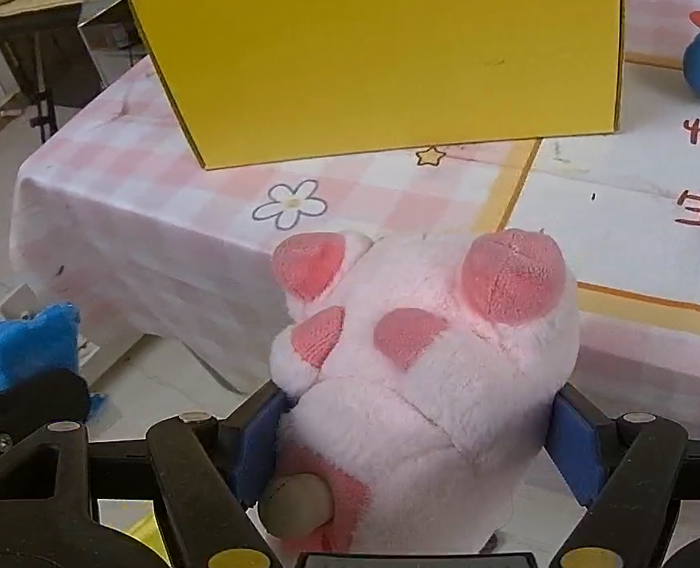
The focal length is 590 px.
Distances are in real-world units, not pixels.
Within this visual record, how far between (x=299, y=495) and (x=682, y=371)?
0.160 meters

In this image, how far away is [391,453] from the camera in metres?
0.108

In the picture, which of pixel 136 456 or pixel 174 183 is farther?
pixel 174 183

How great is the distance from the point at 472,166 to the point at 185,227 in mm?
155

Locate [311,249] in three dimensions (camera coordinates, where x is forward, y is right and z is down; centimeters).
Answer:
(14.4, -0.9, -0.8)

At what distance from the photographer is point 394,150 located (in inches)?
12.47

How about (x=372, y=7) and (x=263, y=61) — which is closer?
(x=372, y=7)

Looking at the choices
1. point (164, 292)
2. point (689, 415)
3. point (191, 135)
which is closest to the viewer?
point (689, 415)

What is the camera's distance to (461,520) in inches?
4.43

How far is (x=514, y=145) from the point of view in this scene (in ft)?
0.979

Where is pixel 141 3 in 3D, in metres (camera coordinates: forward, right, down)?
(0.263, -0.107, -0.136)

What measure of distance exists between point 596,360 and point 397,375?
133mm

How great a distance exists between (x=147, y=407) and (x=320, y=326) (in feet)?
3.719

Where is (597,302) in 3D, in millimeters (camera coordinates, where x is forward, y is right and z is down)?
(227, 99, 8)

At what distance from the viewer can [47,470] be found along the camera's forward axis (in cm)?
7.8

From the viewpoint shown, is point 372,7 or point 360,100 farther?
point 360,100

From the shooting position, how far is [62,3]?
0.703 meters

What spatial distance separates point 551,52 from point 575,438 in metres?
0.212

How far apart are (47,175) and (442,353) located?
15.04 inches

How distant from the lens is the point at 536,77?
0.268m

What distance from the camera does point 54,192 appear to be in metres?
0.388

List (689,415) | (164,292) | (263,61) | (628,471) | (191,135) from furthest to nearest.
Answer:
(164,292) → (191,135) → (263,61) → (689,415) → (628,471)

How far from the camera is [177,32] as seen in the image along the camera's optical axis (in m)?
0.273
